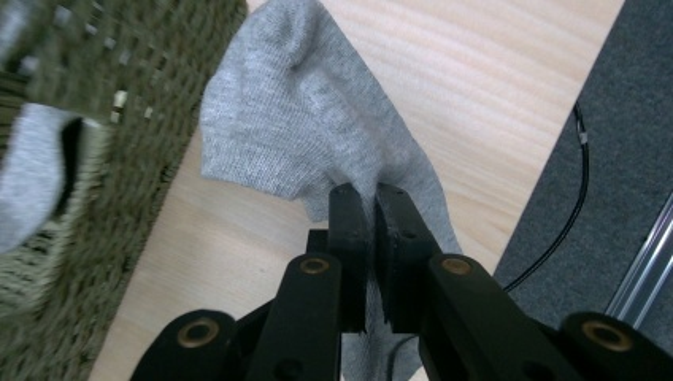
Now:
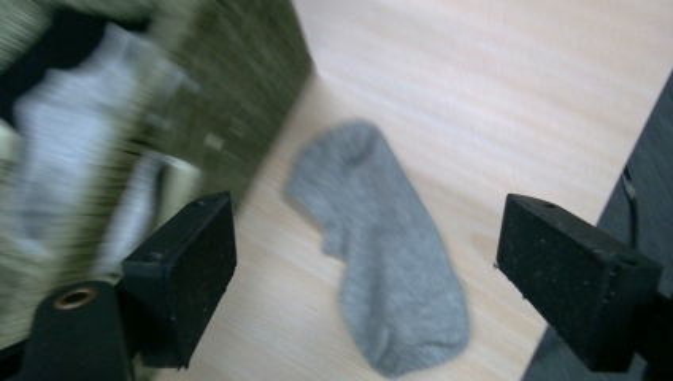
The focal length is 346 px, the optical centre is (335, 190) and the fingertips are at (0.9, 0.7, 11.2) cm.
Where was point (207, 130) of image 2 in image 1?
[115, 84]
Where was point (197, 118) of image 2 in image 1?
[99, 66]
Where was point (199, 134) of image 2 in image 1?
[105, 88]
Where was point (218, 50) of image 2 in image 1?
out of view
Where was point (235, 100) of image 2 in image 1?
[150, 47]
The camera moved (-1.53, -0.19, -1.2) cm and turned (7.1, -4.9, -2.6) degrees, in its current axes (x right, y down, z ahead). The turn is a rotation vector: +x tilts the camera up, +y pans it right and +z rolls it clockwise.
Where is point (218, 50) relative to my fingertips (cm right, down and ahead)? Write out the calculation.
Same point in image 1: out of view, so can't triangulate
Depth ~ 12.5 cm
Right of the camera = (x - centre x) * depth / focal length = (218 - 335) * 12.5 / 346 = -4.2 cm
Down from the camera = (y - centre y) * depth / focal length = (50 - 190) * 12.5 / 346 = -5.1 cm
Offset = (right, down, depth) - fingertips = (-4.2, -5.1, 12.5) - (0.9, 0.7, 11.2) = (-5.1, -5.8, 1.3) cm
Between the fingers? no
